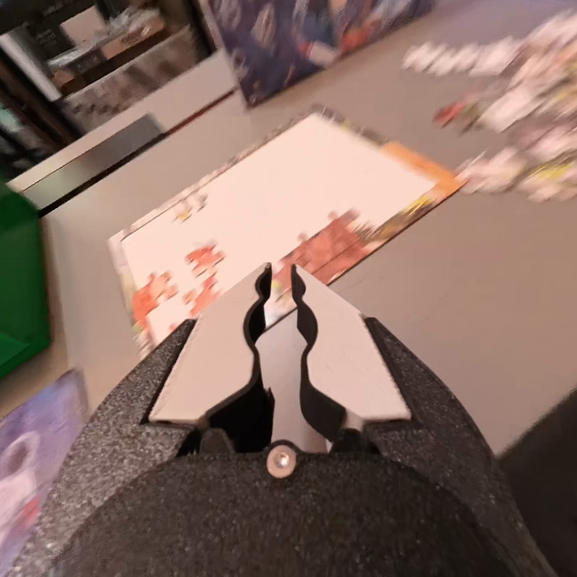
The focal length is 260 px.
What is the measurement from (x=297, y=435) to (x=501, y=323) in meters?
0.146

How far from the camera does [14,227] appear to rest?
0.979ft

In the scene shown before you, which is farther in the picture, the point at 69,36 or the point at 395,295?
the point at 69,36

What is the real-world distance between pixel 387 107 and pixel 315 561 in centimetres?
36.8

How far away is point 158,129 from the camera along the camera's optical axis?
411 mm

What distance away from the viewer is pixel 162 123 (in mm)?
417

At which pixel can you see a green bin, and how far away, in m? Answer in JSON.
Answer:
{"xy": [1, 267], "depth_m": 0.241}

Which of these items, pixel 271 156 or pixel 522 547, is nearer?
pixel 522 547

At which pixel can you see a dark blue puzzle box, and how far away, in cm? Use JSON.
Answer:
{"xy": [294, 31], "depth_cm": 33.6}

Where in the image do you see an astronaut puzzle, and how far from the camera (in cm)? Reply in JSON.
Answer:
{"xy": [15, 453], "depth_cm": 19.3}

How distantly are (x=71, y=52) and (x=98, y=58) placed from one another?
1.095ft

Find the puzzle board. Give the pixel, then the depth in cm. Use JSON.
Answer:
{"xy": [311, 183], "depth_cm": 26.7}

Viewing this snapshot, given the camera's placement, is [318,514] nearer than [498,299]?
Yes

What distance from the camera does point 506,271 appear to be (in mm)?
180

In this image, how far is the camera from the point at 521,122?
237 millimetres

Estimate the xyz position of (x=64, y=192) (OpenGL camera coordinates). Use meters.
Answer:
(-0.332, 0.141, -0.385)

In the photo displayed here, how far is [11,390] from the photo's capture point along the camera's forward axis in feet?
0.752

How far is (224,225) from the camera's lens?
26.9 centimetres

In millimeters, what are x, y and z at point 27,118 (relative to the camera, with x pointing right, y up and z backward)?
(-1332, 863, -1329)

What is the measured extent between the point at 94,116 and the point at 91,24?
5.347 ft

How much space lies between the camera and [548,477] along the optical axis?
0.383ft
